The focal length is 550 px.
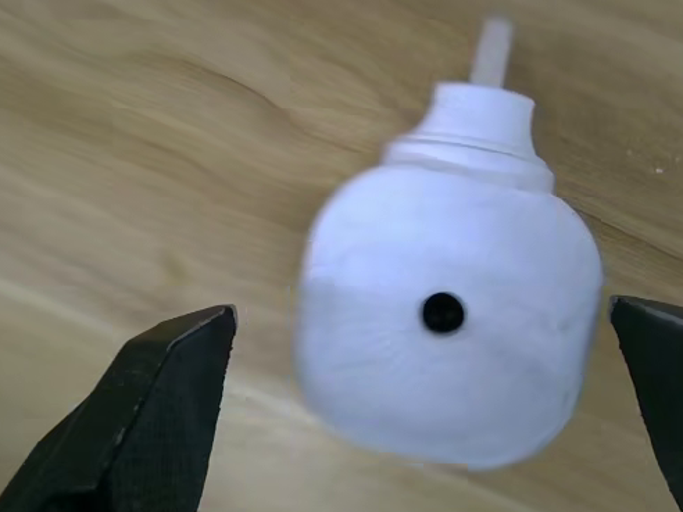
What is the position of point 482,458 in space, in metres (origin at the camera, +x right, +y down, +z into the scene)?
(0.025, 0.036, 0.093)

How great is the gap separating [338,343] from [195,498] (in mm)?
34

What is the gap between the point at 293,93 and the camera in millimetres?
139

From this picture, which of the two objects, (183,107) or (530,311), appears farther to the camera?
(183,107)

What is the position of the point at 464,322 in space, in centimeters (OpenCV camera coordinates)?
(2.0, 1.1, 8.8)

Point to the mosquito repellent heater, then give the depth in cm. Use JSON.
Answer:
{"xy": [447, 335], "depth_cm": 8.9}

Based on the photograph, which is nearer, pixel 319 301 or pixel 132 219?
pixel 319 301

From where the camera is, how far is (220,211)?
145 mm

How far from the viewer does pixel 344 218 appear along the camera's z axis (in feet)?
0.323

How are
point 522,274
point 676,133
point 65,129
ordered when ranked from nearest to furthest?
point 522,274, point 676,133, point 65,129

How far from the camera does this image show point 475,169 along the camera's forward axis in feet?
0.311

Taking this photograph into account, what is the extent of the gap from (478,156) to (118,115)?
0.322 feet

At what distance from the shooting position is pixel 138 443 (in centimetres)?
6.4

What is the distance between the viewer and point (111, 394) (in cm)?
6.8

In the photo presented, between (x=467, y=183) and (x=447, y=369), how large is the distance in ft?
0.104

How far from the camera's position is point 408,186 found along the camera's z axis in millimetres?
93

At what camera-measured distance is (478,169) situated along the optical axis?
95 millimetres
